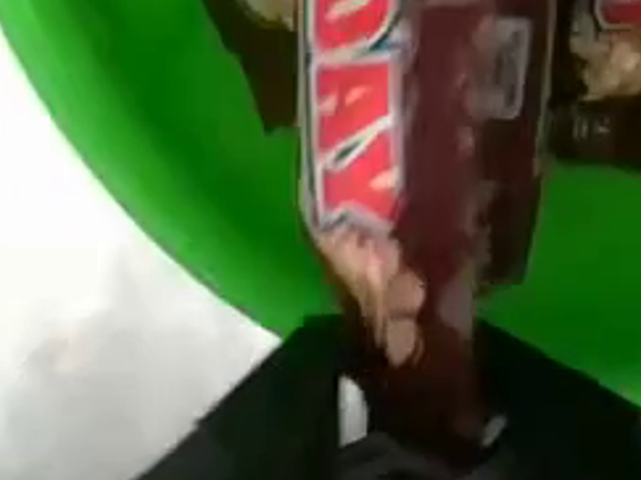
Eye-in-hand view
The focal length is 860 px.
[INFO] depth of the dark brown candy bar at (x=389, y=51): 7.6 centimeters
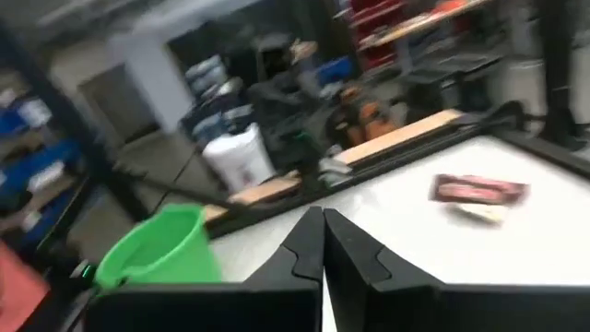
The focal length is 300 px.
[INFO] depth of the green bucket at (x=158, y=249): 52.3 centimeters
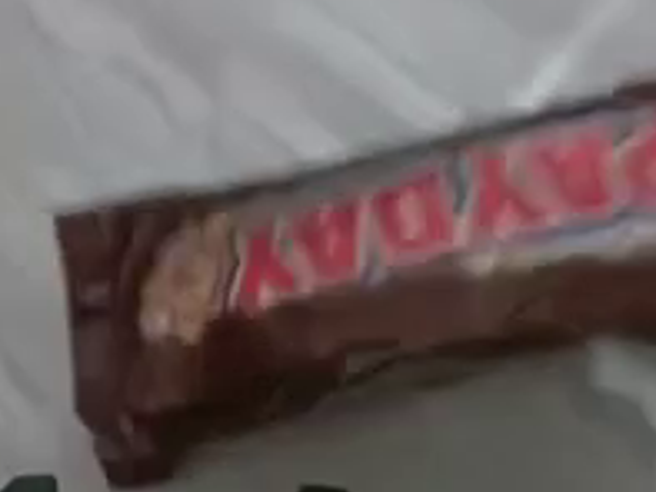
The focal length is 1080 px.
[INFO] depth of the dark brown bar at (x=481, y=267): 13.2 centimeters
